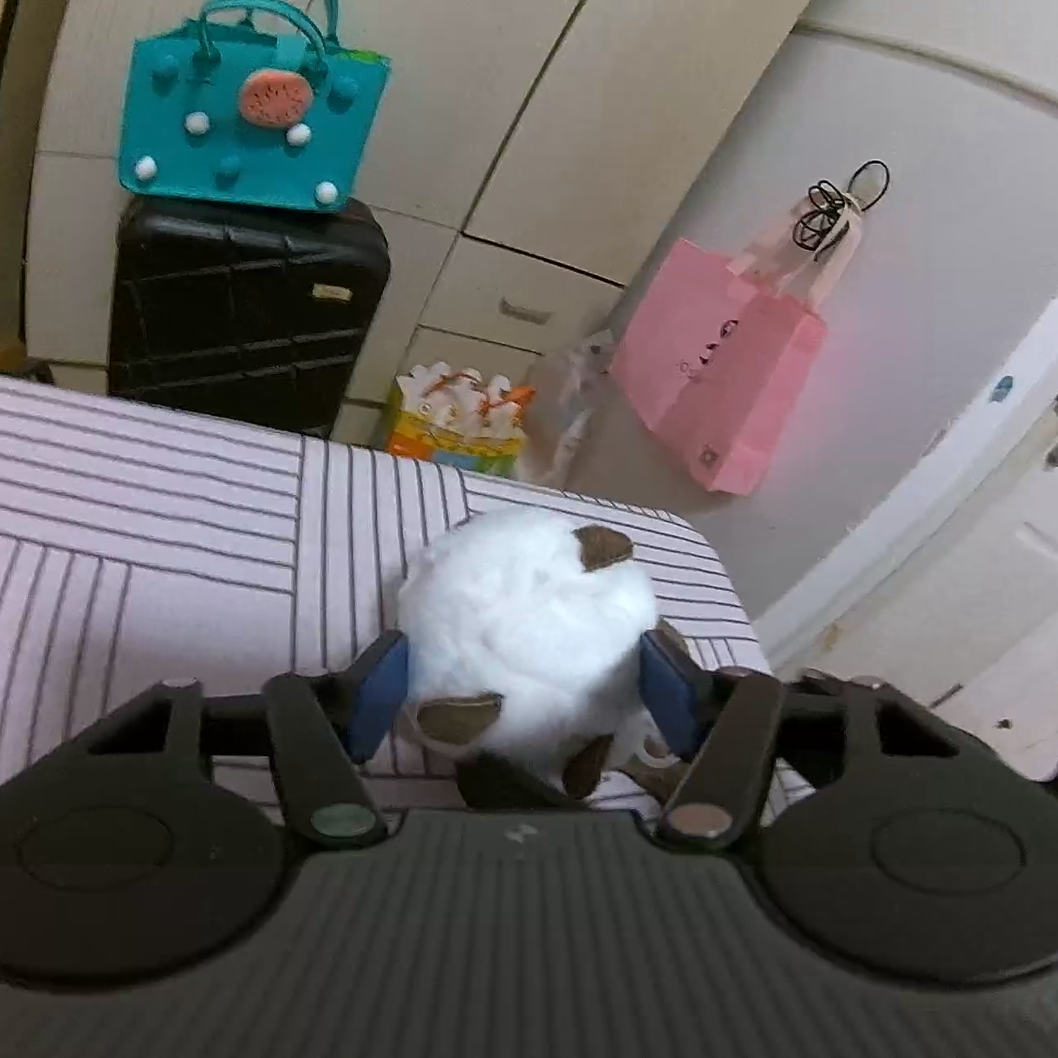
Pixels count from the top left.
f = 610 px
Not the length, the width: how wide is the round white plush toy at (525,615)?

Around 5.9 cm, I'd say.

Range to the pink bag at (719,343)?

Depth: 77.7 cm.

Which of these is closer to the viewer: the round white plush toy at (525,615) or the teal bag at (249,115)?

Should be the round white plush toy.

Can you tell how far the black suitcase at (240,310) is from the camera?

That's 66.1 cm.

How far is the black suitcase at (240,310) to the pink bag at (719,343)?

Approximately 62.3 cm.

